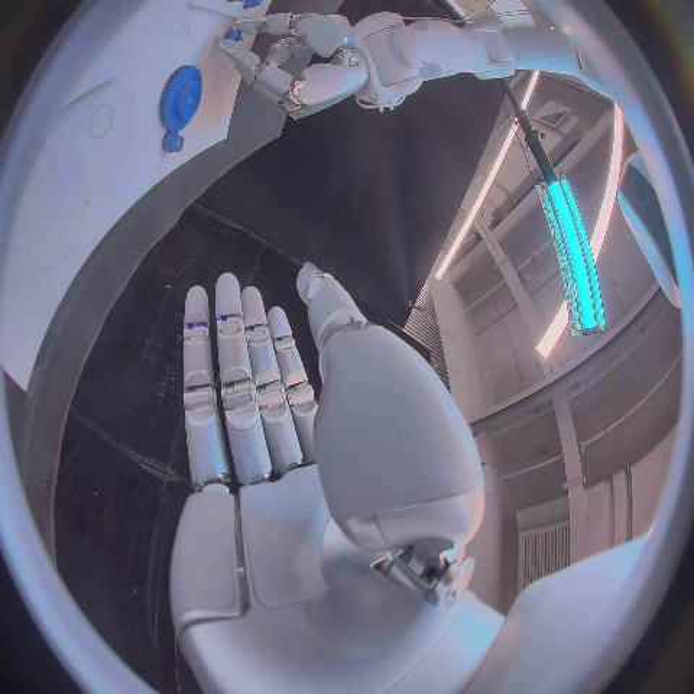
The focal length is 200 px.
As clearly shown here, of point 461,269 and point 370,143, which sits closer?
point 370,143

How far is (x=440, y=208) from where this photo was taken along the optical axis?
2.853 ft

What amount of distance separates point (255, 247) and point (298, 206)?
256 millimetres

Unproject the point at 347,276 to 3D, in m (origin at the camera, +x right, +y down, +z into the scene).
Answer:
(0.044, -0.301, 1.041)

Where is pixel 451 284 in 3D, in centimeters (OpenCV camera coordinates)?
(181.8, -80.1, 280.1)

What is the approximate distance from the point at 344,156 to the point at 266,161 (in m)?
0.337

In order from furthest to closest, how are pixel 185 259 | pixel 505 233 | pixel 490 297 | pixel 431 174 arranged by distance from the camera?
1. pixel 490 297
2. pixel 505 233
3. pixel 431 174
4. pixel 185 259

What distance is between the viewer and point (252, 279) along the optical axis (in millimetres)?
779

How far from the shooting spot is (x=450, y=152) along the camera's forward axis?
0.701m

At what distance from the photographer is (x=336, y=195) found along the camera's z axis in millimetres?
792

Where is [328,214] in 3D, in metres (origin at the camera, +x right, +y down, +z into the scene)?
(-0.051, -0.493, 0.838)

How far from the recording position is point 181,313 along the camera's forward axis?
1.844 ft

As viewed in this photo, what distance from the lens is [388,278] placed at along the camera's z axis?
1.076 metres

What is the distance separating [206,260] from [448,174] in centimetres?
120.3

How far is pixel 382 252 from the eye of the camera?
983 mm

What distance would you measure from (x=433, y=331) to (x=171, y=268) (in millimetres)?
1988

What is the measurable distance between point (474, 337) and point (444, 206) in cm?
226.9

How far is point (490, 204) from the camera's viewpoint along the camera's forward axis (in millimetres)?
2136

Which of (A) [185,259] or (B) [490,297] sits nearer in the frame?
(A) [185,259]

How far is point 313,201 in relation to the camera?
79.3cm

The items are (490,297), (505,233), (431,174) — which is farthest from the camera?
(490,297)

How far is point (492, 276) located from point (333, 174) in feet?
8.991

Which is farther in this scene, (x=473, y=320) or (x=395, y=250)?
(x=473, y=320)
